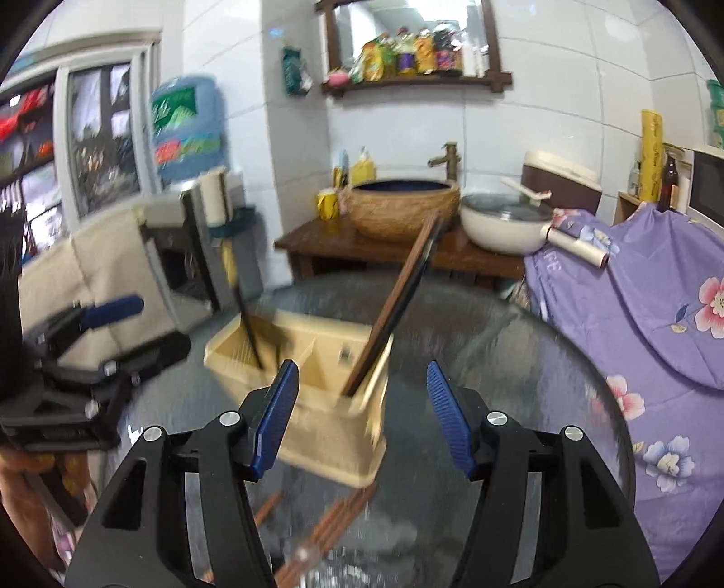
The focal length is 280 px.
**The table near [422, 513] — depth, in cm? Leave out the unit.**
20.4

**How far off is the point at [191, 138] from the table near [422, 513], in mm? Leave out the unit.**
1076

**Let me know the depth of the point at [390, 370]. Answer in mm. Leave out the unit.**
387

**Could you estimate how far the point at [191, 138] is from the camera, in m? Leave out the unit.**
0.695

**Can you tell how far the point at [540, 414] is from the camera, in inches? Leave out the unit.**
11.0

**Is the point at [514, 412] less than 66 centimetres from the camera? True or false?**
True.

